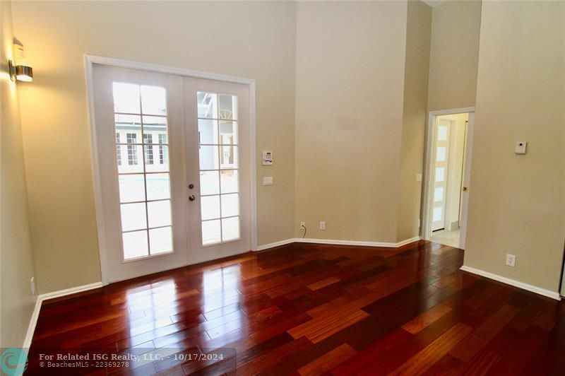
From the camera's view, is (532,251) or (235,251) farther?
(235,251)

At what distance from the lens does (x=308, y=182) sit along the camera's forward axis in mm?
4402

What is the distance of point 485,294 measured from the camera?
2895mm

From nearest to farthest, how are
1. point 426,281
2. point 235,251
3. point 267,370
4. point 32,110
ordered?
point 267,370 < point 32,110 < point 426,281 < point 235,251

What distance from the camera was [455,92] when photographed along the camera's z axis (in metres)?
4.18

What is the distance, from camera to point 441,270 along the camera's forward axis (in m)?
3.48

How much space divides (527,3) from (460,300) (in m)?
3.07

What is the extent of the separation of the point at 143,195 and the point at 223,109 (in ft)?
4.83

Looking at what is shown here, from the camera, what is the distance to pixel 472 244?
341cm

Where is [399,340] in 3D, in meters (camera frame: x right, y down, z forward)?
(0.91, 1.18, 2.18)

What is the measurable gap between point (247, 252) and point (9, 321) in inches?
103

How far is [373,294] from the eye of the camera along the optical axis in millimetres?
2881

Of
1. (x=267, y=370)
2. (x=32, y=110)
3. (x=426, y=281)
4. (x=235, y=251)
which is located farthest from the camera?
(x=235, y=251)

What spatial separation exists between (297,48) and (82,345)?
13.9ft

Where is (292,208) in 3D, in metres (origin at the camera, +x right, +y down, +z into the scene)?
(0.16, 0.33, 4.46)

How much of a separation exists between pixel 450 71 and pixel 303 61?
2.22m

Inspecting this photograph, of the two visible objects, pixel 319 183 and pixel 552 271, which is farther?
pixel 319 183

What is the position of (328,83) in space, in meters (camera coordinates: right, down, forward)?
(0.69, -1.55, 4.17)

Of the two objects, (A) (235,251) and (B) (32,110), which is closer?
(B) (32,110)

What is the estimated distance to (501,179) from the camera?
3.13 meters

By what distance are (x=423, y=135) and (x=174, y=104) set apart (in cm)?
372

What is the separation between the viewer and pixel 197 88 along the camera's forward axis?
3445 millimetres

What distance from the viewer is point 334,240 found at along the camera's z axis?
4430 millimetres
